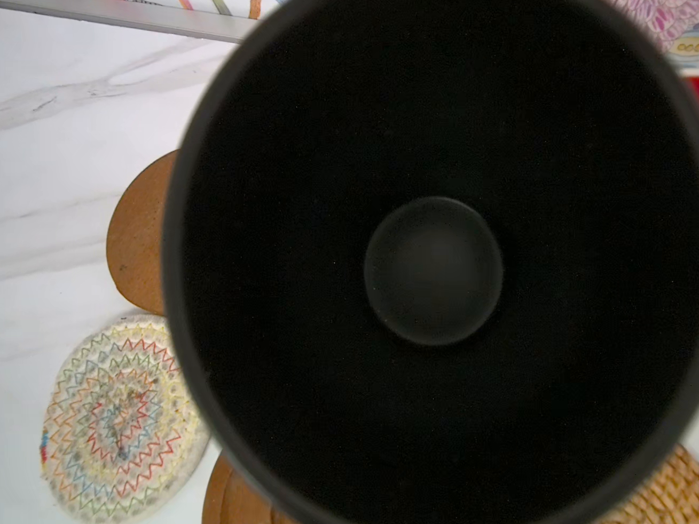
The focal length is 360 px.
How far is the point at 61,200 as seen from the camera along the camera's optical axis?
0.294 m

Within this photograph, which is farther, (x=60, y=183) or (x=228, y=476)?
(x=60, y=183)

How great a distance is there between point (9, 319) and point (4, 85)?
0.200 m

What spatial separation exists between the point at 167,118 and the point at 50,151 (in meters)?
0.093

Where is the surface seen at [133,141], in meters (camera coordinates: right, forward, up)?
(-0.157, 0.296, 0.084)

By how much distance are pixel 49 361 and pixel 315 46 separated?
273 mm

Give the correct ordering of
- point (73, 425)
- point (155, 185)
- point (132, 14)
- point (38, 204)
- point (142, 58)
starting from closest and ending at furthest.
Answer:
point (73, 425), point (155, 185), point (38, 204), point (142, 58), point (132, 14)

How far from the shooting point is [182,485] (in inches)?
8.12

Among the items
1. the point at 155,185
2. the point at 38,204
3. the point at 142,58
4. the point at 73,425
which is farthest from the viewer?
the point at 142,58

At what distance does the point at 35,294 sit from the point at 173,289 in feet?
0.902

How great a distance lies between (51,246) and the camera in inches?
11.11

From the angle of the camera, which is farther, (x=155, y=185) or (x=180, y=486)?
(x=155, y=185)

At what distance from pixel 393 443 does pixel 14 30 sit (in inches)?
18.76

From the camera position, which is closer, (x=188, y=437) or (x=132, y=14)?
(x=188, y=437)

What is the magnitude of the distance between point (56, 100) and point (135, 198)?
0.139 metres

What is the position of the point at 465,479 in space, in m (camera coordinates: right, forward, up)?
(0.022, 0.065, -0.038)

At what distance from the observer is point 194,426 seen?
209mm

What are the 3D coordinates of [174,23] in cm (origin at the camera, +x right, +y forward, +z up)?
(-15.2, 34.8, 19.8)

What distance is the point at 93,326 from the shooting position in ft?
0.834

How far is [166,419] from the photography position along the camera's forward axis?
21.4cm

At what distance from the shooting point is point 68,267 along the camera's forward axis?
274 mm

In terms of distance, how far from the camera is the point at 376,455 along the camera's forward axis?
0.074 metres

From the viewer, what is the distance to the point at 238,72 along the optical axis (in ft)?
0.213
